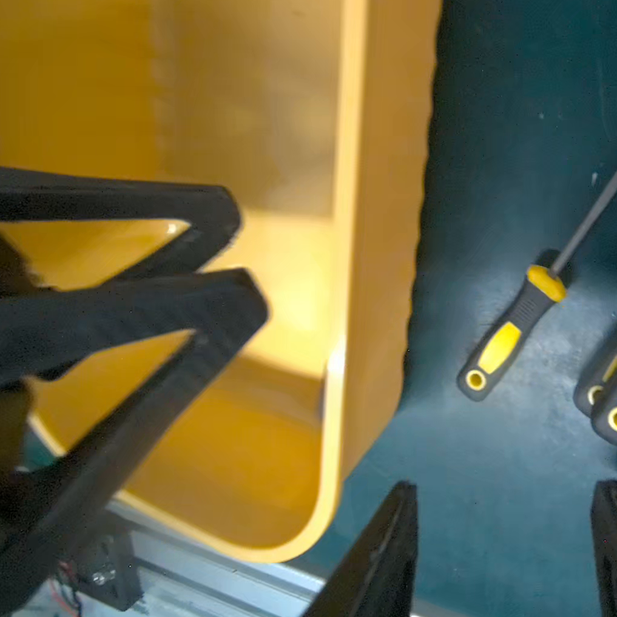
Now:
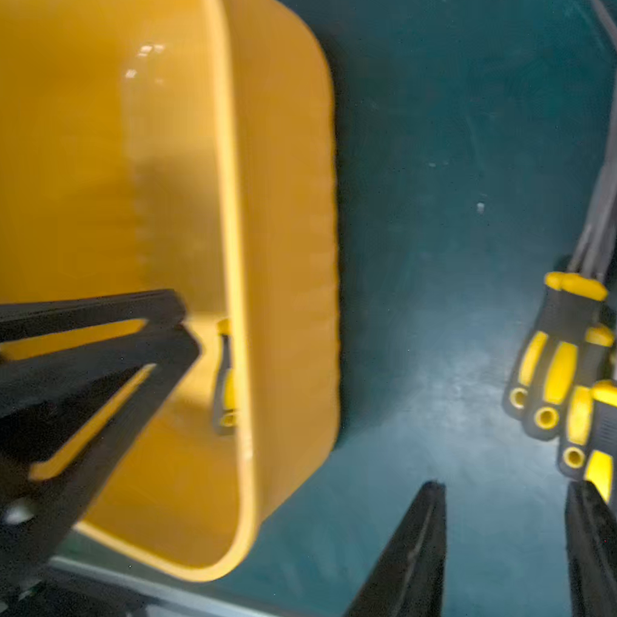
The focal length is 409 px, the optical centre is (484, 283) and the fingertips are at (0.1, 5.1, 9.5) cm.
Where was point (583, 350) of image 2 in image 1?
out of view
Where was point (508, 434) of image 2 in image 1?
[575, 428]
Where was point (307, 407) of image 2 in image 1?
[380, 379]
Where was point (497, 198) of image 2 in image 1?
[616, 170]
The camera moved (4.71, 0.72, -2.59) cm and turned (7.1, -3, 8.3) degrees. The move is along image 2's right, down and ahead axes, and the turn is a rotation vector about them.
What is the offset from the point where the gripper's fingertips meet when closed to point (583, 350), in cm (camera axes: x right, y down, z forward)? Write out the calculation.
Match in image 1: out of view, so can't triangulate
Depth ≈ 15.4 cm
Right of the camera = (x − centre x) × depth / focal length = (583 − 484) × 15.4 / 409 = 3.7 cm
Down from the camera = (y − centre y) × depth / focal length = (350 − 283) × 15.4 / 409 = 2.5 cm
From the fingertips = (right, down, depth) − fingertips = (3.7, 2.5, 15.4) − (0.1, 5.1, 9.5) = (3.6, -2.6, 5.9) cm
Between the fingers? no
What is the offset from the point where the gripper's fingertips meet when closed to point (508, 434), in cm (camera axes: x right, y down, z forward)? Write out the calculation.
Match in image 1: (575, 428)
Lens distortion: small
With the camera's turn undone = (575, 428) rotated by (-7.1, 3, -8.3) degrees = (628, 473)
Shift in x = 628 − 508 = 120 px
Pixels from centre = 628 − 484 = 144 px
Depth = (focal length × move right − pixels from centre × move ahead) / shift = (409 × 4.71 − 144 × (-2.59)) / 120 = (1926.39 − (-372.96)) / 120 = 2299.35 / 120 = 19.2 cm
Right of the camera ≈ 1.1 cm
Down from the camera ≈ 6.6 cm
From the fingertips = (right, down, depth) − fingertips = (1.1, 6.6, 19.2) − (0.1, 5.1, 9.5) = (1.0, 1.5, 9.7) cm
Between the fingers? no
